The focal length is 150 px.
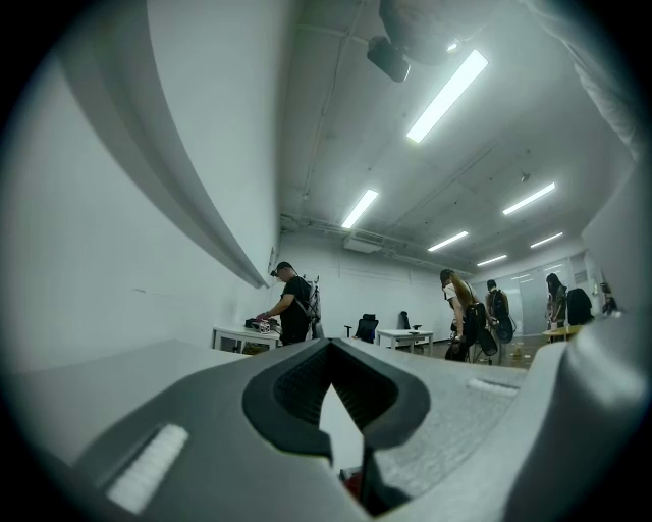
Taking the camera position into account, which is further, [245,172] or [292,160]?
[292,160]

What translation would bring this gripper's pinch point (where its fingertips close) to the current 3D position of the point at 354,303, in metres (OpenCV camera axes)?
(0.690, 1.066, 3.810)

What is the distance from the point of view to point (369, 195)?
2.254 meters

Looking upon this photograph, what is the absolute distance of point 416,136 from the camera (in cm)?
126.6

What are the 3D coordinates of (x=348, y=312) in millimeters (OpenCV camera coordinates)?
(552, 1332, 3812)

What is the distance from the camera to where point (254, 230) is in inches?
60.98

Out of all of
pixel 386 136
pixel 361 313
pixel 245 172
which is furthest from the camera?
pixel 361 313

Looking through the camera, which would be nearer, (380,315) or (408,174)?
(408,174)

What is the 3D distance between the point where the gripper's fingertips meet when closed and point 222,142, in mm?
966

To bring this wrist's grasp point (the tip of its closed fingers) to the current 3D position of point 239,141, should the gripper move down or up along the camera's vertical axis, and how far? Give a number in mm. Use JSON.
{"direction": "up", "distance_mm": 807}

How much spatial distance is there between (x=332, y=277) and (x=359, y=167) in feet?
8.634

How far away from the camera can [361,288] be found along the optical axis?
13.481ft

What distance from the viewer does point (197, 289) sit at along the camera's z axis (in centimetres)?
83.6

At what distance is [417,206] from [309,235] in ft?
9.127

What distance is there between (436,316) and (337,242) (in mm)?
4311

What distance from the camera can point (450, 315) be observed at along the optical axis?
4.762 metres

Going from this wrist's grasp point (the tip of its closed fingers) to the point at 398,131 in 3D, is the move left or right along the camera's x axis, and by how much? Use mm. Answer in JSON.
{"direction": "right", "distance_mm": 975}

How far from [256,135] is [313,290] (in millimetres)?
1579

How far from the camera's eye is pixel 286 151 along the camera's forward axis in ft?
6.611

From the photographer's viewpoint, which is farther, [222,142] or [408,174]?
[408,174]

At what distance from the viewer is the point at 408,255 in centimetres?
460.5

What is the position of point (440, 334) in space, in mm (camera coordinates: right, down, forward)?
(3983, 2617, 4390)

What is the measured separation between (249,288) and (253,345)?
2.962 feet

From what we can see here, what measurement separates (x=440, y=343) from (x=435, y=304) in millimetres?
1373

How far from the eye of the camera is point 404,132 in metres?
1.628

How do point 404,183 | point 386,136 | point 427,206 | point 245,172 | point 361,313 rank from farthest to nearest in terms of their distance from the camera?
1. point 361,313
2. point 427,206
3. point 404,183
4. point 386,136
5. point 245,172

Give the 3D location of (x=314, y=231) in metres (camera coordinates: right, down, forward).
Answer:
(-0.357, -0.786, 4.136)
